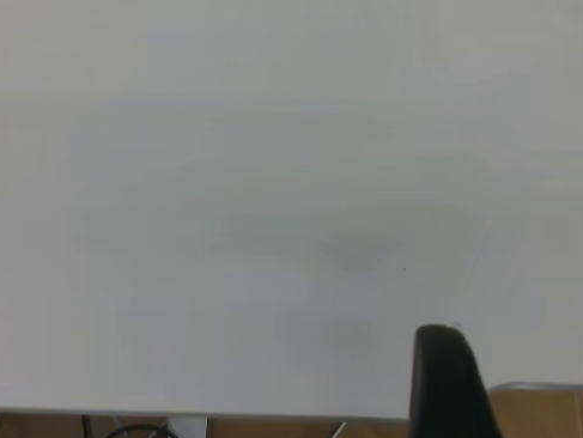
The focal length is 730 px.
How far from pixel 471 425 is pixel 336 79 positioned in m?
0.493

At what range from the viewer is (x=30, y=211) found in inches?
20.97

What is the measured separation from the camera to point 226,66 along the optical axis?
577 mm

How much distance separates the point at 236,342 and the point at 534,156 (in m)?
0.253

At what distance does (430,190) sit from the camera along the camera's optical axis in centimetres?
52.6

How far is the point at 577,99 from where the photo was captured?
55.1 centimetres

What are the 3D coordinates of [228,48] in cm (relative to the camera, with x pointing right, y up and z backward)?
(-5.0, 13.6, -58.3)

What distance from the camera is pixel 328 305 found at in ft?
1.623

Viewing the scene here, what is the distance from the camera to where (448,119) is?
549 mm

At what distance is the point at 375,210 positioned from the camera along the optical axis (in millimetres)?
521

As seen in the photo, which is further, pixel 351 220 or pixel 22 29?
pixel 22 29

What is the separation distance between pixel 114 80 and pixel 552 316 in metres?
0.367

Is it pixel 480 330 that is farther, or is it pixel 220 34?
pixel 220 34

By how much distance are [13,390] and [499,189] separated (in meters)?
0.356

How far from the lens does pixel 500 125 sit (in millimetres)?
545

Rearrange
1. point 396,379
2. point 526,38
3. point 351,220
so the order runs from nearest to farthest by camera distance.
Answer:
point 396,379 → point 351,220 → point 526,38

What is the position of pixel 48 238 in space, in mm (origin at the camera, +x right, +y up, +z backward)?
(-171, -14, -524)

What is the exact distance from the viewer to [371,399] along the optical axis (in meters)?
0.468

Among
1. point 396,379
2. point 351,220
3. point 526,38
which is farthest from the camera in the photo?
point 526,38

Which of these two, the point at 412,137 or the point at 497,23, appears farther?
the point at 497,23

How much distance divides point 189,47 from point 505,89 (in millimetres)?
249

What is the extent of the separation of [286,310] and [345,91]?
0.590 feet

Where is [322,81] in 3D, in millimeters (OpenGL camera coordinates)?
(24, 107, -567)
